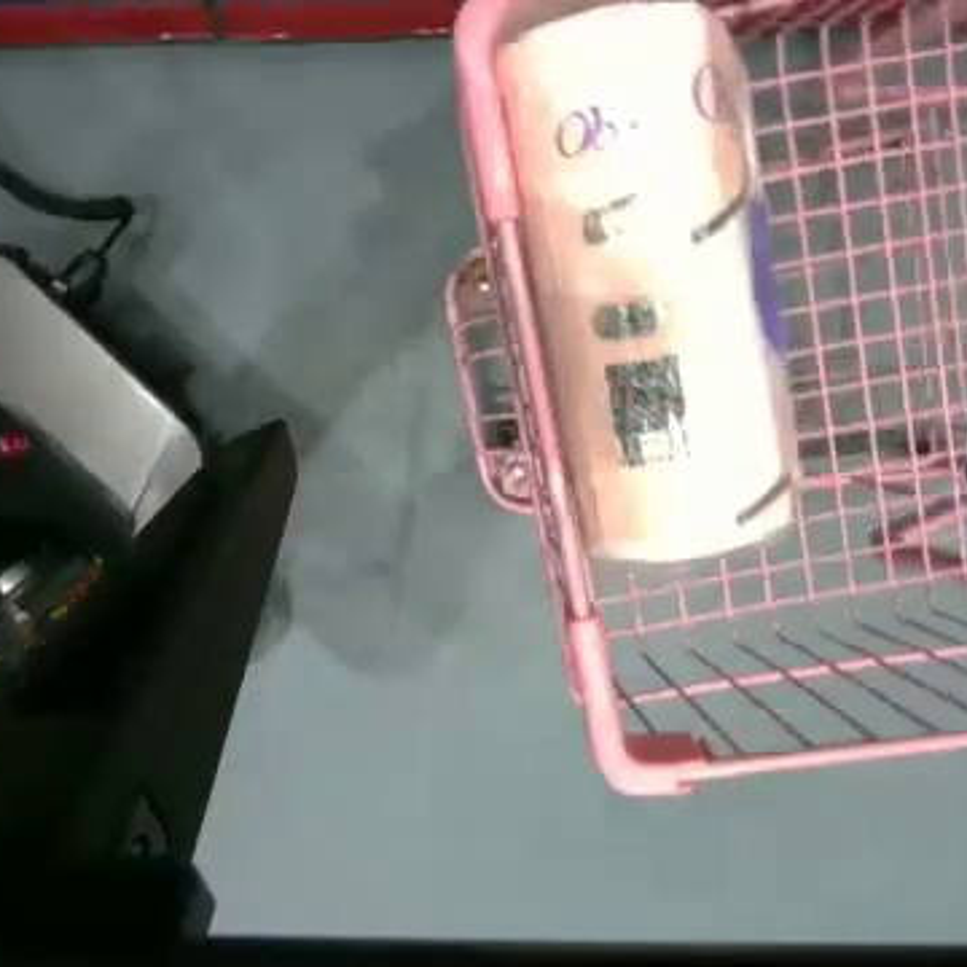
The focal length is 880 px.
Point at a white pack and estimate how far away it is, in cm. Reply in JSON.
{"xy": [643, 296], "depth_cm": 33.7}
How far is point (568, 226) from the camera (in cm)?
33.9
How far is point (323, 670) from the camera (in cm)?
106.6
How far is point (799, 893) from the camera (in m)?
1.196
